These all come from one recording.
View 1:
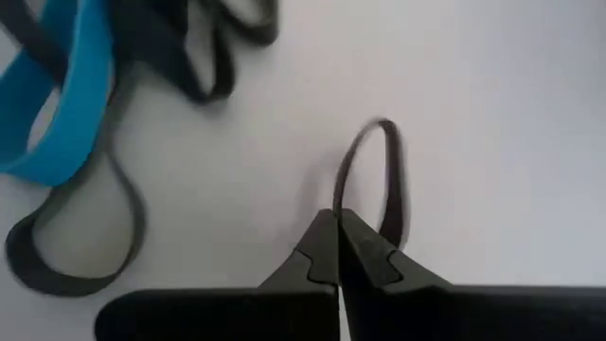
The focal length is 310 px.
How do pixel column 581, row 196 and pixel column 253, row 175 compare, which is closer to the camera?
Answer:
Pixel column 253, row 175.
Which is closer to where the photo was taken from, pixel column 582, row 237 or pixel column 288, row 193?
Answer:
Pixel column 288, row 193.
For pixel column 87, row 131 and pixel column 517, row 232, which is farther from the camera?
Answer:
Pixel column 517, row 232.
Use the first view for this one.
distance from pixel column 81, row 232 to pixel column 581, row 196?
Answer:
23.8 centimeters.
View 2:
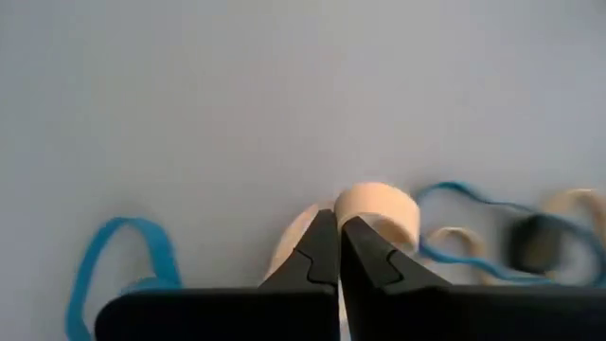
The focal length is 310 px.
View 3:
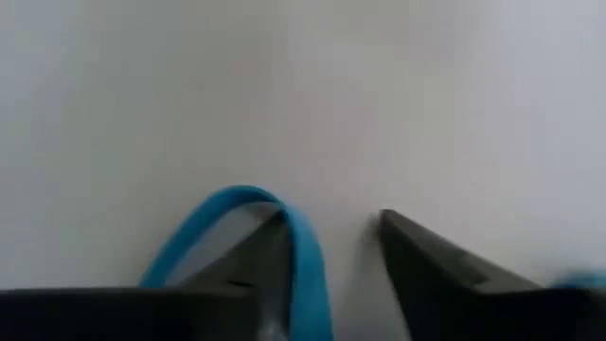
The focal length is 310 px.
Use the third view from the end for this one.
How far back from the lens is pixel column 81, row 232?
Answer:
11.8 centimeters.
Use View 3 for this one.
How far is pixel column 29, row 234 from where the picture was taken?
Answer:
10.8 centimeters.
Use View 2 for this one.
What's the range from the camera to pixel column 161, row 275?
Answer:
21.5 centimeters.
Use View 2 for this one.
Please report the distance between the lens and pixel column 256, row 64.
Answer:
24.1 centimeters.
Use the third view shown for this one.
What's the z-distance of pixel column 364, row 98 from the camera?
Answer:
12.4 centimeters.
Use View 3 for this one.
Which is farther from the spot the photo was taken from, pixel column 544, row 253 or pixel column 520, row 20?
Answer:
Pixel column 520, row 20.
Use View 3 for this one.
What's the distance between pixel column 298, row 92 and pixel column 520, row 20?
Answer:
10.5 centimeters.
